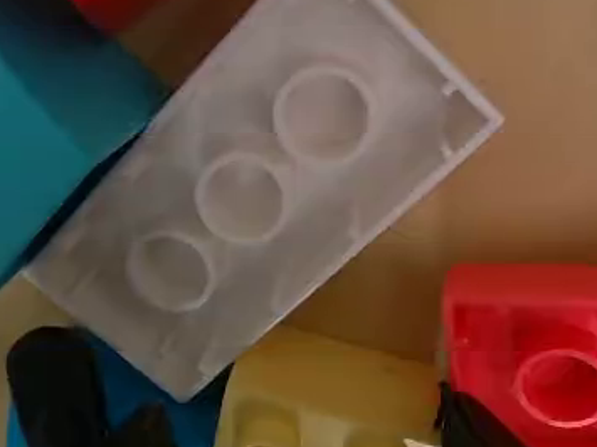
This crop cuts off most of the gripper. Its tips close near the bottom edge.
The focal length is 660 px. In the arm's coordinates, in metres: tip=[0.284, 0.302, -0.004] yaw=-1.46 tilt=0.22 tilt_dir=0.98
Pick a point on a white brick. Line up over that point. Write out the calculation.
White brick: pixel (264, 165)
Spot straight below the gripper: (307, 434)
Offset right in the picture ≈ -0.006 m
Offset up in the picture ≈ 0.039 m
Picture right, in the arm's axes = (cos(yaw), sin(yaw)) = (cos(-1.46), sin(-1.46)) = (0.111, -0.994)
Picture up, in the arm's axes = (-sin(yaw), cos(yaw)) = (0.994, 0.111)
Move = offset right * picture right + offset up * picture up = -0.006 * (0.111, -0.994) + 0.039 * (0.994, 0.111) = (0.038, 0.010) m
Target = tip + move = (0.284, 0.302) + (0.038, 0.010) = (0.322, 0.312) m
Distance to move = sqrt(0.038^2 + 0.010^2) = 0.039 m
Already lined up (within 0.02 m)? 0.039 >= 0.02, so no
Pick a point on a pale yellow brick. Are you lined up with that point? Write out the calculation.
Pale yellow brick: pixel (323, 400)
Spot straight below the gripper: (307, 434)
Offset right in the picture ≈ 0.002 m
Offset up in the picture ≈ 0.004 m
Picture right, in the arm's axes = (cos(yaw), sin(yaw)) = (cos(-1.46), sin(-1.46)) = (0.111, -0.994)
Picture up, in the arm's axes = (-sin(yaw), cos(yaw)) = (0.994, 0.111)
Move = offset right * picture right + offset up * picture up = 0.002 * (0.111, -0.994) + 0.004 * (0.994, 0.111) = (0.004, -0.002) m
Target = tip + move = (0.284, 0.302) + (0.004, -0.002) = (0.288, 0.300) m
Distance to move = sqrt(0.004^2 + (-0.002)^2) = 0.004 m
Lined up (within 0.02 m)? 0.004 < 0.02, so yes
